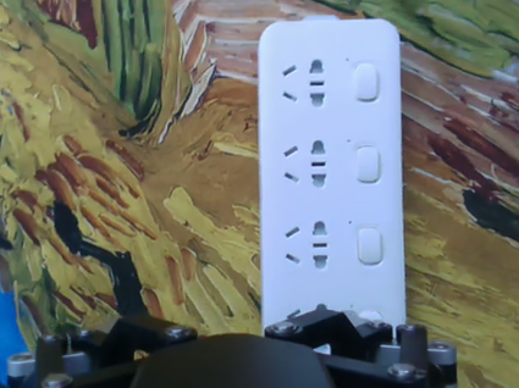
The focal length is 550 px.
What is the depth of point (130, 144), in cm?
31.3
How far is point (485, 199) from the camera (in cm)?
31.2
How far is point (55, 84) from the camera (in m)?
0.313
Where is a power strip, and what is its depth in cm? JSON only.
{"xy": [330, 137], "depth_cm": 28.5}
